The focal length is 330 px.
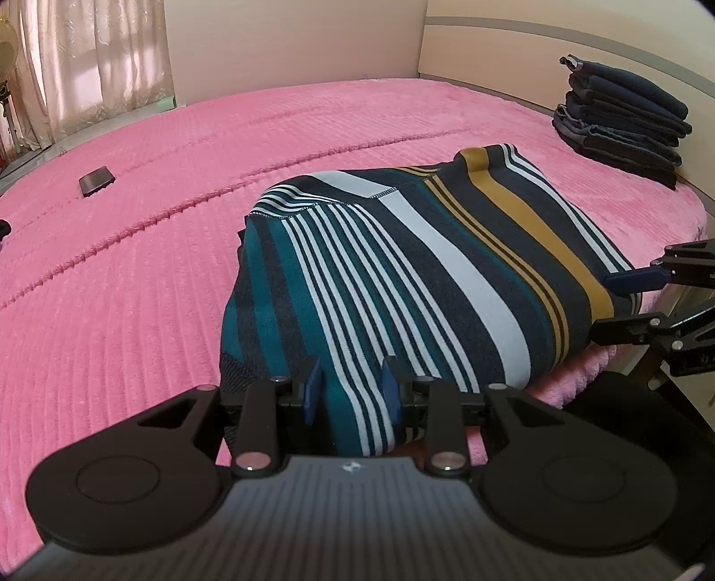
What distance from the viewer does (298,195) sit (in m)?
0.276

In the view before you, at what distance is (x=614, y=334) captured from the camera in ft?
0.540

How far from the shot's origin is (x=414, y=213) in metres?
0.241

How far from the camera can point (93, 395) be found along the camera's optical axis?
0.592 feet

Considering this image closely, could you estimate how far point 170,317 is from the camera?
0.235 m

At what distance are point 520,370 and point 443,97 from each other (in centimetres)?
102.7

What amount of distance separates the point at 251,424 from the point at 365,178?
0.248 metres

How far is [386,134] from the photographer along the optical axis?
56.5 centimetres

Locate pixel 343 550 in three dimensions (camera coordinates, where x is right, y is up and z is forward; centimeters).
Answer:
(-0.2, -4.0, 3.9)

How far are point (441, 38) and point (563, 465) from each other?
1712 mm

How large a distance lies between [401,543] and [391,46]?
176.3 centimetres

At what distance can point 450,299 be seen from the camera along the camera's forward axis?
173 mm

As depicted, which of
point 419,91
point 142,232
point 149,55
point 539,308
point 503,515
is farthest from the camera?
point 149,55

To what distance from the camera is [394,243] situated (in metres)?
0.219

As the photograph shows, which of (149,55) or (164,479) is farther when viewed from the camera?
(149,55)

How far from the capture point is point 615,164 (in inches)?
21.41

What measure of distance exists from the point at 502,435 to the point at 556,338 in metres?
0.121

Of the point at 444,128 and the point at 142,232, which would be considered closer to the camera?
the point at 142,232

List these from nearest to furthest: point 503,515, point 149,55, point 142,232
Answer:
1. point 503,515
2. point 142,232
3. point 149,55

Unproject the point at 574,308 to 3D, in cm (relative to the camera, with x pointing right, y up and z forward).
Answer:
(13.4, -1.4, 17.1)

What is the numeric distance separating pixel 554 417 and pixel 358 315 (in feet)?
0.371

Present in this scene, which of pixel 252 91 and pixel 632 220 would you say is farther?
pixel 252 91

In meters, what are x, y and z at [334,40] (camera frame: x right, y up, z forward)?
(-0.092, 1.117, 1.219)
